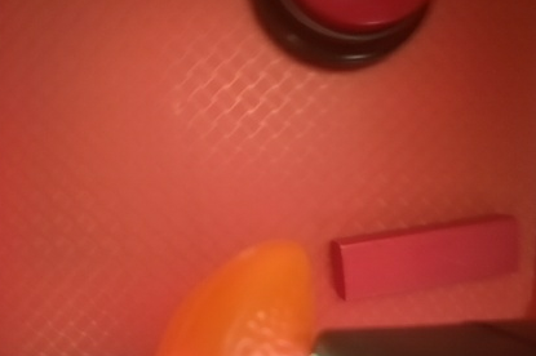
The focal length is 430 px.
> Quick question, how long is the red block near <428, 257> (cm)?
About 9 cm.
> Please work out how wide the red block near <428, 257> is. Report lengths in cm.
About 3 cm across.
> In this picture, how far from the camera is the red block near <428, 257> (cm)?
About 20 cm.
